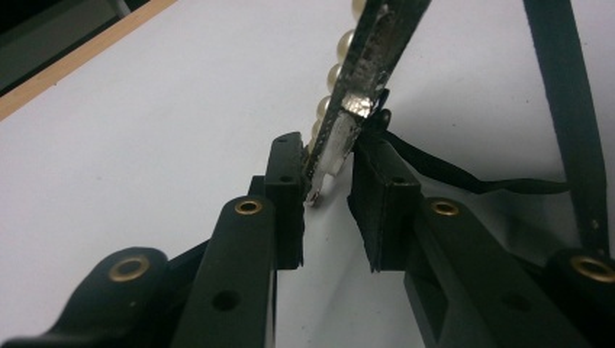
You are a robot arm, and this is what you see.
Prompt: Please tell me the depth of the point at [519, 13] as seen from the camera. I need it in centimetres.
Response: 22.6

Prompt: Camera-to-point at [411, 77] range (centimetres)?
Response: 20.2

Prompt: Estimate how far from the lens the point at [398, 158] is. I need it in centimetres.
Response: 9.3

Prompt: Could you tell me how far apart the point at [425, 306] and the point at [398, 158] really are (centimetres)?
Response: 4.1

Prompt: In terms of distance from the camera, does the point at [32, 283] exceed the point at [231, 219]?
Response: Yes.

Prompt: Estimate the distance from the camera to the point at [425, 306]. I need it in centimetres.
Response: 7.6

